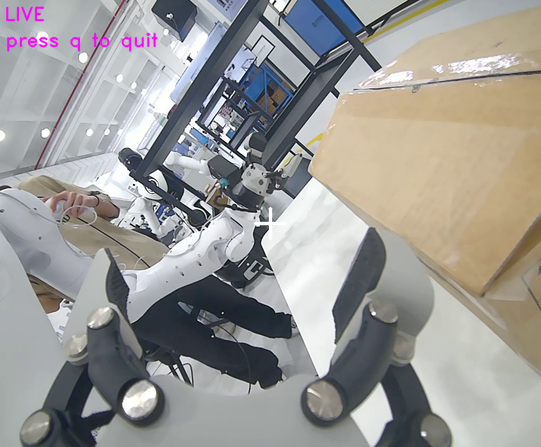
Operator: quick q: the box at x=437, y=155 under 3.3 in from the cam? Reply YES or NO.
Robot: NO
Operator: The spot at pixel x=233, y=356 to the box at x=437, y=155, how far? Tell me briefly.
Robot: Best guess: 37.7 in.
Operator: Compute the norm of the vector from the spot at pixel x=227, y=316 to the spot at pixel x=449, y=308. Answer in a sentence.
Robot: The distance is about 35.1 in.
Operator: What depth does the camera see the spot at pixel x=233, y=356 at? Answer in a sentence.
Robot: Its depth is about 36.2 in.
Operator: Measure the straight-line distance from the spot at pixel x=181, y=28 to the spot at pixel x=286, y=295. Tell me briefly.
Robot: About 156.6 in.
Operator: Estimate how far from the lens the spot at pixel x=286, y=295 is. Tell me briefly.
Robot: Close to 20.7 in.
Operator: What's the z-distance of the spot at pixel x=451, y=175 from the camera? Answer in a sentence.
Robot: It's about 6.7 in away.
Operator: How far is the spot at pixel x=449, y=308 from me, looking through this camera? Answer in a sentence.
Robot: That's 11.4 in.
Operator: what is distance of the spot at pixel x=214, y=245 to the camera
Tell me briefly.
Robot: About 21.8 in from the camera.
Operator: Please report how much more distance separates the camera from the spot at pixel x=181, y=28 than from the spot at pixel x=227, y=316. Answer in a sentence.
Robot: It's 81.5 in deeper.
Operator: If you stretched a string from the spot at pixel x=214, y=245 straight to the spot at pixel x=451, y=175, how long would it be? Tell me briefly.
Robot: About 18.3 in.
